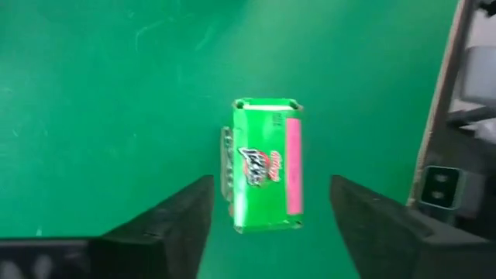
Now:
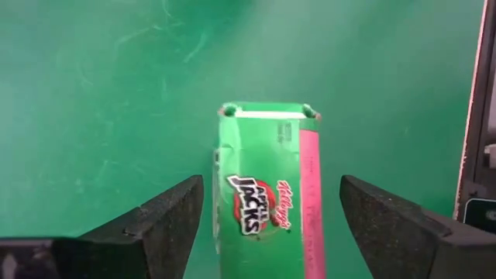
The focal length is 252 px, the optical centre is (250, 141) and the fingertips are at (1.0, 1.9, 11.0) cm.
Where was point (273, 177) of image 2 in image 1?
[269, 148]
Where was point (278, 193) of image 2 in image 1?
[272, 159]
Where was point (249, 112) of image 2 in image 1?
[253, 106]
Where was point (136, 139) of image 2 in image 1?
[156, 114]
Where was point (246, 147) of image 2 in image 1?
[251, 129]
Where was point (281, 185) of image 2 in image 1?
[273, 154]
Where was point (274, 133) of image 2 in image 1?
[270, 120]
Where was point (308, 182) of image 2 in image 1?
[292, 153]
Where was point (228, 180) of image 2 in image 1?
[239, 150]
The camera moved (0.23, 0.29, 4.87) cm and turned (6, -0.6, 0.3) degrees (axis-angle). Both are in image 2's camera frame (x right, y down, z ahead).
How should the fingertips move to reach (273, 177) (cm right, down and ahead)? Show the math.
Match in image 1: (269, 148)
Lens distortion: small
Without the rotation = (269, 148) rotated by (-6, 0.6, -0.3) degrees = (272, 174)
Shift in y = 174 - 177 = -3 px, too small to triangulate
Depth: about 9.1 cm
Right of the camera = (x - centre x) * depth / focal length = (273 - 250) * 9.1 / 252 = 0.8 cm
Down from the camera = (y - centre y) * depth / focal length = (177 - 141) * 9.1 / 252 = 1.3 cm
From the fingertips = (right, down, depth) - fingertips = (0.8, 1.3, 9.1) - (1.0, 1.9, 11.0) = (-0.2, -0.6, -1.9) cm
Between the fingers? maybe
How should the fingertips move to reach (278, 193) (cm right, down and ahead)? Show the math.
Match in image 1: (272, 159)
Lens distortion: small
Without the rotation = (272, 159) rotated by (-6, 0.6, -0.3) degrees = (275, 186)
Shift in y = 186 - 193 = -7 px, too small to triangulate
Depth: about 9.0 cm
Right of the camera = (x - centre x) * depth / focal length = (278 - 250) * 9.0 / 252 = 1.0 cm
Down from the camera = (y - centre y) * depth / focal length = (193 - 141) * 9.0 / 252 = 1.9 cm
From the fingertips = (right, down, depth) - fingertips = (1.0, 1.9, 9.0) - (1.0, 1.9, 11.0) = (0.0, 0.0, -2.0) cm
Between the fingers? yes
